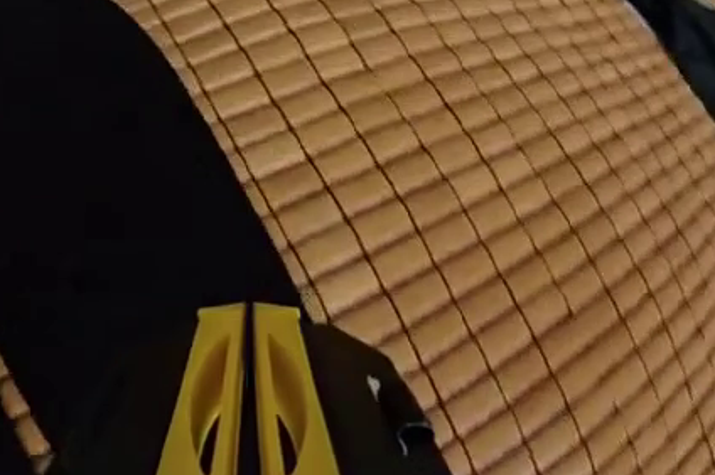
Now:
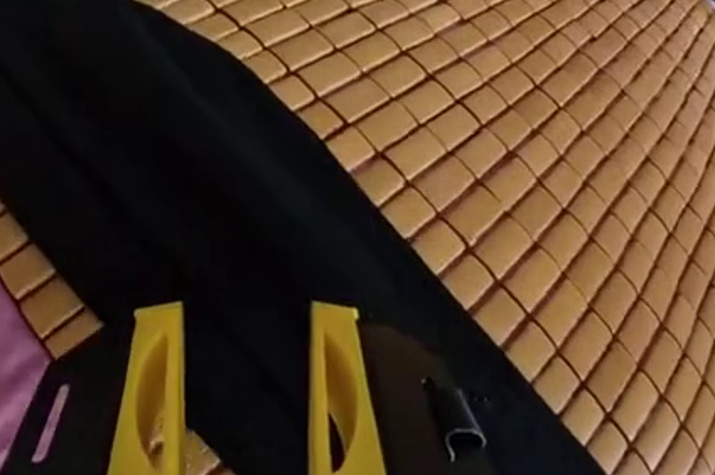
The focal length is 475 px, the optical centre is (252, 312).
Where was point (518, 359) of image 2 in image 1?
out of view
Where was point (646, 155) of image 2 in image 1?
out of view
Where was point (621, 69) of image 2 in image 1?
[579, 376]
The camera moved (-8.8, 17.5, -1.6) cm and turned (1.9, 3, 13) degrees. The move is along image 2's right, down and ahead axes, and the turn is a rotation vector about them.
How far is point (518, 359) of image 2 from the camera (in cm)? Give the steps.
Same point in image 1: out of view, so can't triangulate
Estimated depth ≈ 18.7 cm
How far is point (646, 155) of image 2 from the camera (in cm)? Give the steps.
Same point in image 1: out of view, so can't triangulate
Estimated depth ≈ 23.0 cm
